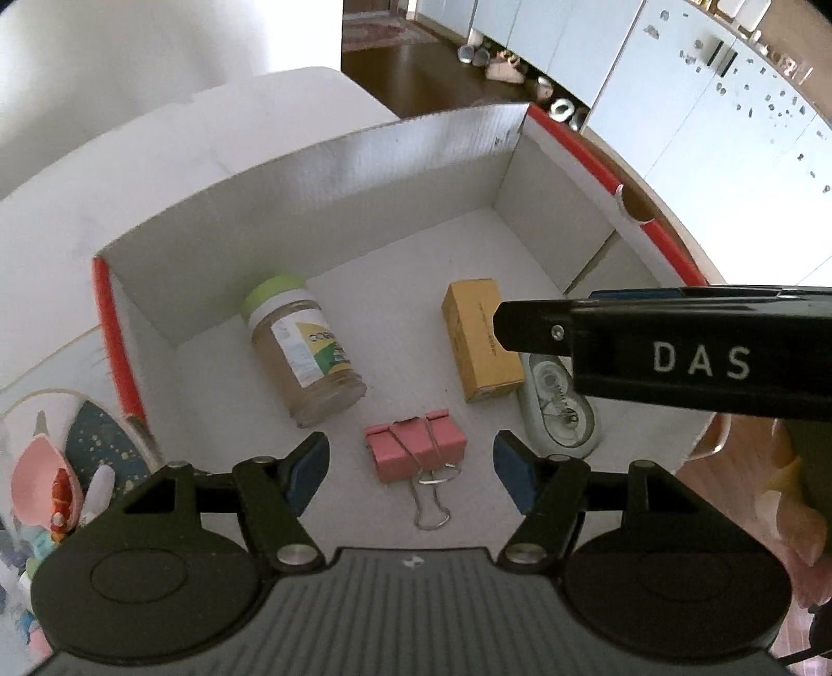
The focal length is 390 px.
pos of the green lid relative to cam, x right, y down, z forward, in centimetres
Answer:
(-7.2, -3.9, 21.4)
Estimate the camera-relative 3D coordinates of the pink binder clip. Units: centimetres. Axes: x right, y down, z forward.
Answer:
(0.0, 5.2, 20.7)
